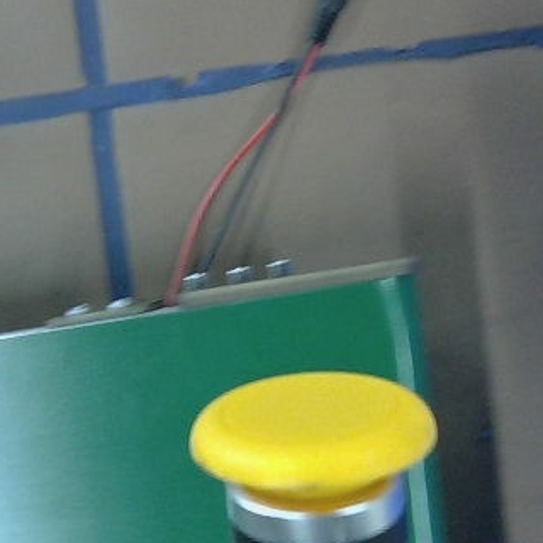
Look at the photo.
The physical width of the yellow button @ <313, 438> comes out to 42 millimetres.
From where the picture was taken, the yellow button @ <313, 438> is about 132 millimetres away.
